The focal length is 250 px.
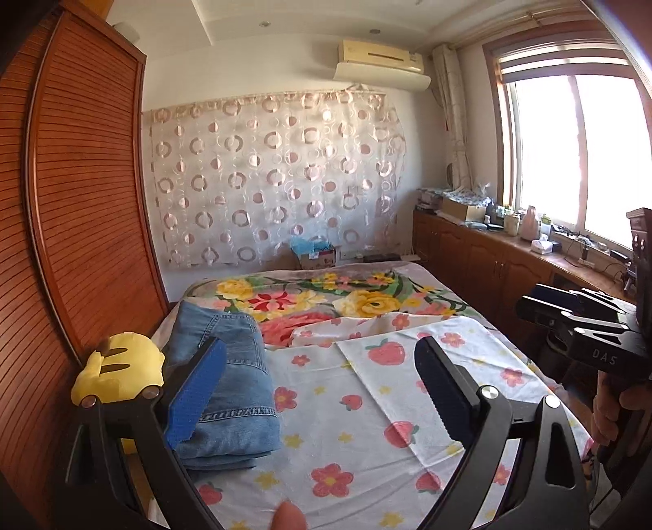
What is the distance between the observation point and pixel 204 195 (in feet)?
5.925

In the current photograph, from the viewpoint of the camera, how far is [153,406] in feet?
0.208

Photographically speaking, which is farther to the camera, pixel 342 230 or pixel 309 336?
pixel 342 230

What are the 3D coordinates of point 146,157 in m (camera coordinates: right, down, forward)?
(-1.442, -0.984, 1.581)

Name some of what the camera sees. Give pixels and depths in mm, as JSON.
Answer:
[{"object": "low cabinet", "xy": [481, 253], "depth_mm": 1437}, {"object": "yellow plush toy", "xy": [118, 373], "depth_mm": 455}, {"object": "bed", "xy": [367, 412], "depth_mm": 337}, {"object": "floral blanket", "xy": [326, 298], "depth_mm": 1219}, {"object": "cardboard box", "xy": [318, 255], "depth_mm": 1935}]

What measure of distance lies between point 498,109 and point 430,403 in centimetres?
210.6

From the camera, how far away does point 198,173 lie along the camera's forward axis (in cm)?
173.2

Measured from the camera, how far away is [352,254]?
2.185m

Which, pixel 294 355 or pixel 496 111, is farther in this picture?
pixel 496 111

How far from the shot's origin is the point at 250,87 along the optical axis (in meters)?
1.560

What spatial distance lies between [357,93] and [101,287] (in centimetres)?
216.9

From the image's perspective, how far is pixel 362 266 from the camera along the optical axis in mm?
1554

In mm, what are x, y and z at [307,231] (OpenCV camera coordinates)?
(-92, -364, 2078)

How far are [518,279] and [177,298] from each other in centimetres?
263.8

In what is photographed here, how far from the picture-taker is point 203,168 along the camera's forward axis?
172.8cm

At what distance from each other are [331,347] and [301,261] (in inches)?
57.25

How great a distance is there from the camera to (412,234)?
2.248 meters

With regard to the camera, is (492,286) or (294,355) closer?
(294,355)
